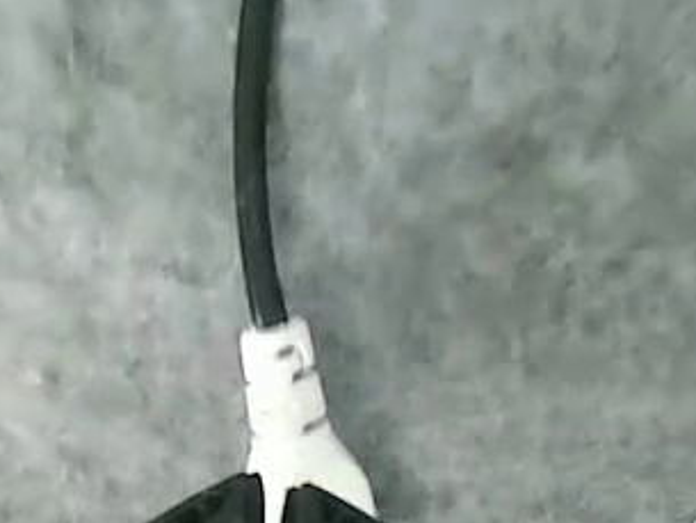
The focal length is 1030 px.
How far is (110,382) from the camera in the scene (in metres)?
0.146

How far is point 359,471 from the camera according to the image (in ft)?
0.486

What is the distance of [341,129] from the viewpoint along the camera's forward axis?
13.6 cm

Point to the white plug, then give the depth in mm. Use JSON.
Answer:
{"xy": [284, 451], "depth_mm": 143}

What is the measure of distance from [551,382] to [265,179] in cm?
4.9

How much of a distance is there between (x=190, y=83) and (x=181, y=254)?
23mm

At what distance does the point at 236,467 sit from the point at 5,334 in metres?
0.038

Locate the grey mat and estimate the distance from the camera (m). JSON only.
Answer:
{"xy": [694, 142], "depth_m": 0.136}

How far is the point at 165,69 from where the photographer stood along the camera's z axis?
0.135m

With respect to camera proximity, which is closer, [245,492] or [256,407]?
[245,492]

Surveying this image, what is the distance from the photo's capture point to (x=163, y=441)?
148mm

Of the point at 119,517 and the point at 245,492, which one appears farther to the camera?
the point at 119,517

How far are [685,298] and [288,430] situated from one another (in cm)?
5.8

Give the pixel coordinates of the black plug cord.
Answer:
[261,69]

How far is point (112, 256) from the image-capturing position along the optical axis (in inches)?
5.56

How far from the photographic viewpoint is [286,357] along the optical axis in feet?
0.462

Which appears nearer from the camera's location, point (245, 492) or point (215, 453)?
point (245, 492)

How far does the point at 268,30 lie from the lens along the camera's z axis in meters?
0.133

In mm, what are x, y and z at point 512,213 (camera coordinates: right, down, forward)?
(22, -6, 139)

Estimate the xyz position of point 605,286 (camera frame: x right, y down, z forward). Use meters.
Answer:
(0.036, 0.003, 0.142)
